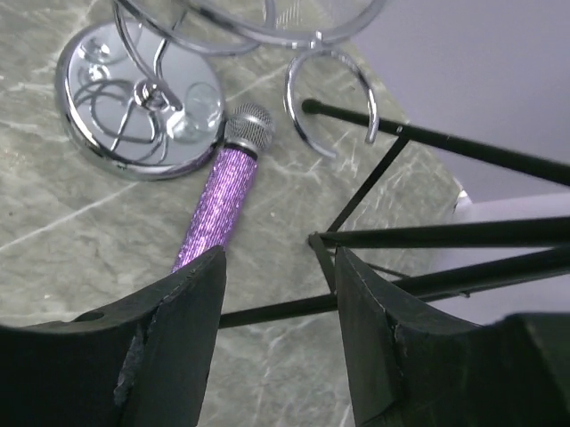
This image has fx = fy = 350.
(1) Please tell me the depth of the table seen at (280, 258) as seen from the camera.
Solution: 39.3cm
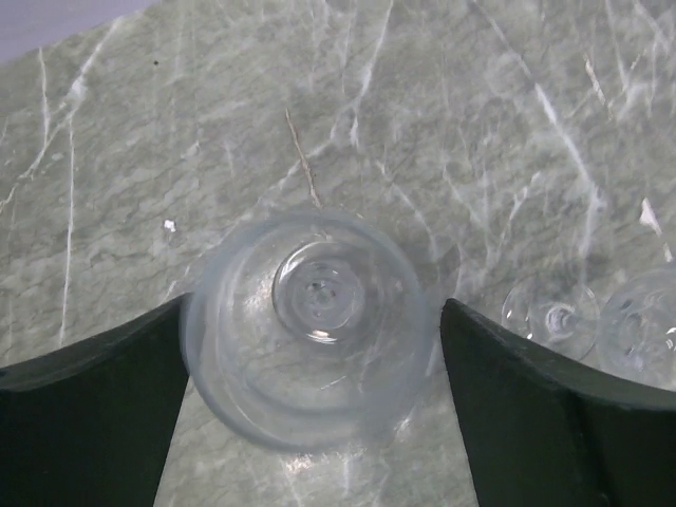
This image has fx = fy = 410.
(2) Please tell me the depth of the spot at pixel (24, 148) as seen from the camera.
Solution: 31.7cm
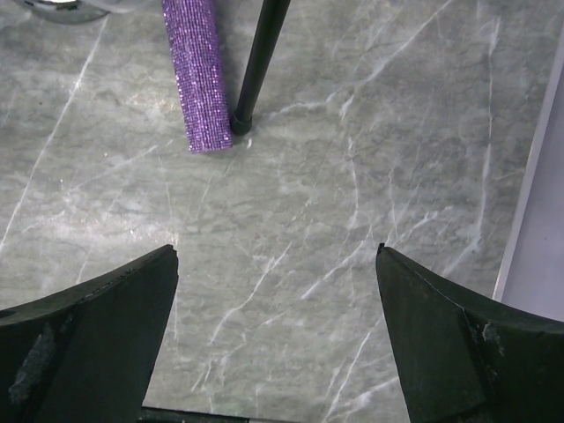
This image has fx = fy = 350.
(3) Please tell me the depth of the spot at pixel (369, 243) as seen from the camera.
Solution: 33.2cm
